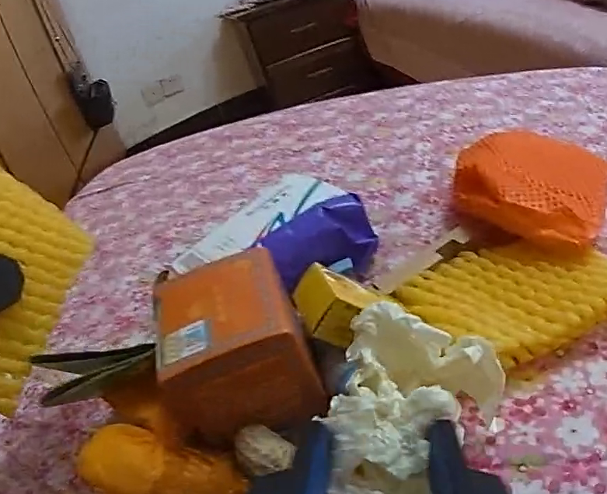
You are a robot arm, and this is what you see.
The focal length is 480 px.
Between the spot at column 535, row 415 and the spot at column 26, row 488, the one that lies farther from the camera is the spot at column 26, row 488.
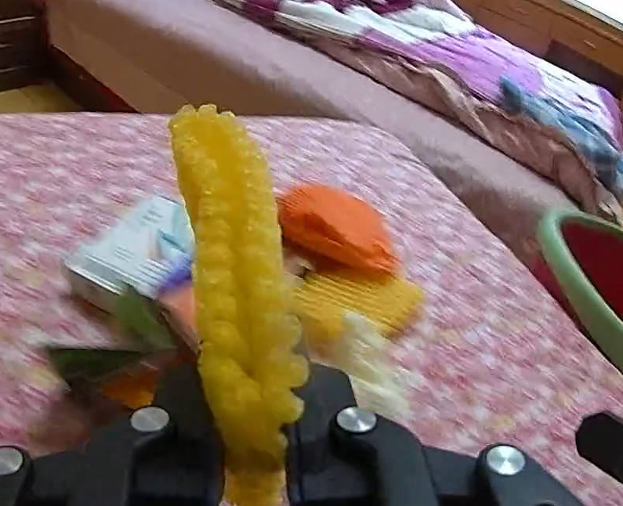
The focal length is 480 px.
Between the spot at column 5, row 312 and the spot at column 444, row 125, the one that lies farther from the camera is the spot at column 444, row 125.
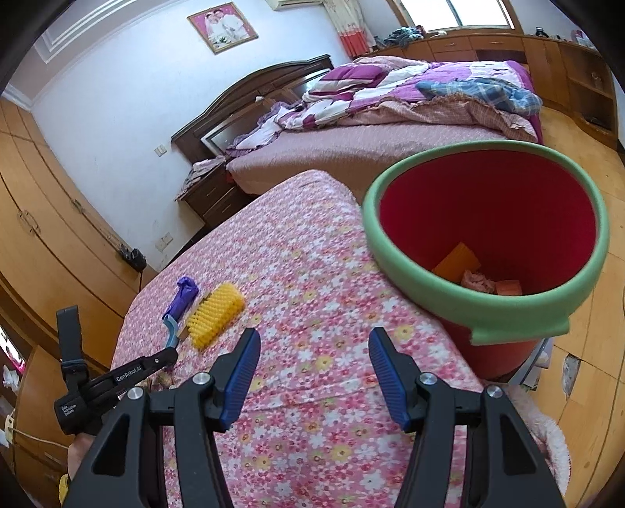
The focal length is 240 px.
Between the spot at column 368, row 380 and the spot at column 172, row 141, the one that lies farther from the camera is the spot at column 172, row 141.
